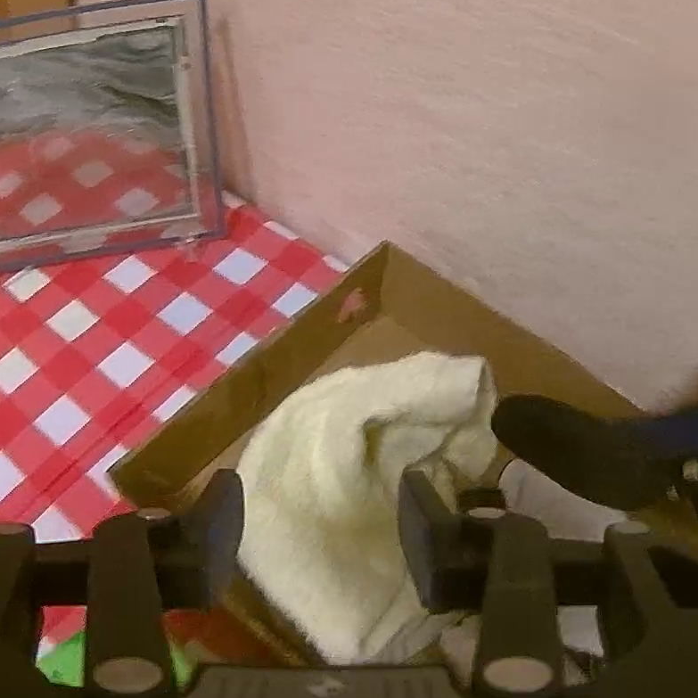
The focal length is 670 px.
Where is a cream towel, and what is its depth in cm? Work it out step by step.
Position in the image: (324, 465)
Endpoints: (304, 632), (403, 358)
Span in the image = √((403 − 304)² + (632 − 358)²) = 291 px
Real span ≈ 12.6 cm
Distance from the camera = focal length × real span / span in the image = 670 × 12.6 / 291 = 29.0 cm
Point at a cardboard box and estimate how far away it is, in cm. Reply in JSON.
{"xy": [388, 308], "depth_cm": 43.8}
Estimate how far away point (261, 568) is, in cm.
28.1
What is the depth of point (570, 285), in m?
0.367
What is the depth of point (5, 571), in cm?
7.2
